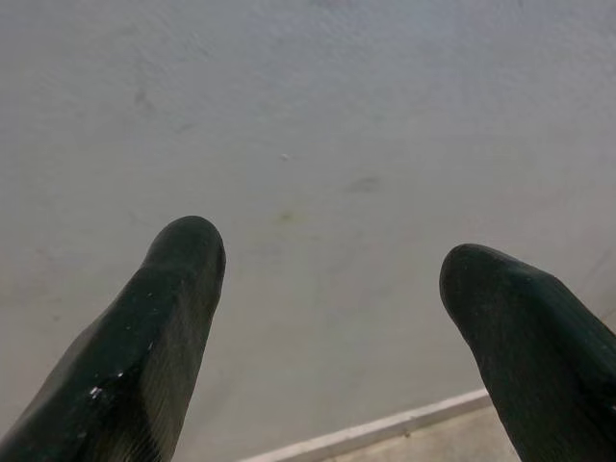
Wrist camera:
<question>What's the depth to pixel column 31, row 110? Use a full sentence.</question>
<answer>In camera coordinates, pixel column 31, row 110 has a depth of 22.0 cm.</answer>
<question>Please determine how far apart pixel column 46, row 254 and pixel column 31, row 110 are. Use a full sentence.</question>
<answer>In the real scene, pixel column 46, row 254 and pixel column 31, row 110 are separated by 11.3 cm, point to point.</answer>
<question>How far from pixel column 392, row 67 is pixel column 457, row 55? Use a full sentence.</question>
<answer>Pixel column 457, row 55 and pixel column 392, row 67 are 5.5 cm apart.</answer>
